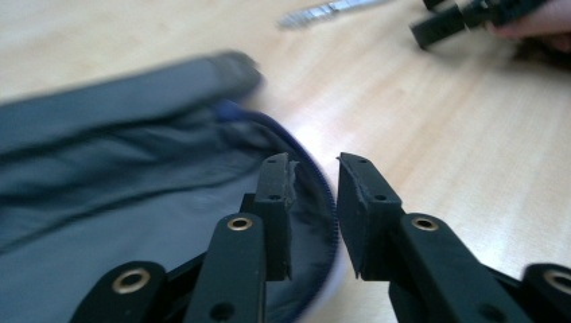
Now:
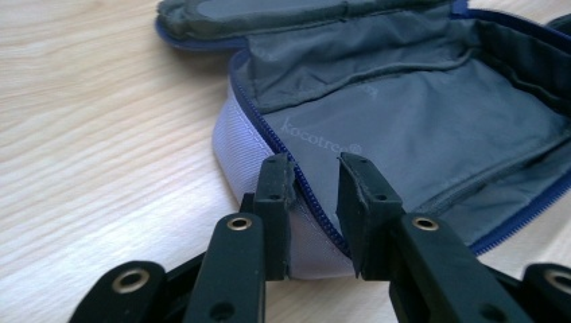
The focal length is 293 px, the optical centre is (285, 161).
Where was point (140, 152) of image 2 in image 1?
out of view
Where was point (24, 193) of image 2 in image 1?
out of view
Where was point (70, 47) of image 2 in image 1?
out of view
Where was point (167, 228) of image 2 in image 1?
out of view
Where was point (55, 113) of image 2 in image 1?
out of view
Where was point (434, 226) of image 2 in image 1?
on the gripper
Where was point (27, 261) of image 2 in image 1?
out of view
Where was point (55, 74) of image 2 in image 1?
out of view
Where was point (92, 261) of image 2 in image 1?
out of view
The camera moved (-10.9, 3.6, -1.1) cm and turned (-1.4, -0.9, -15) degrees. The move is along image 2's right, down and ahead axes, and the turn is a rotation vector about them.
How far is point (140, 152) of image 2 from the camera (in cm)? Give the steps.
Match in image 1: out of view, so can't triangulate
Estimated depth: about 14.7 cm
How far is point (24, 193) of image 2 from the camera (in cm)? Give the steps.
Match in image 1: out of view, so can't triangulate
Estimated depth: about 12.7 cm
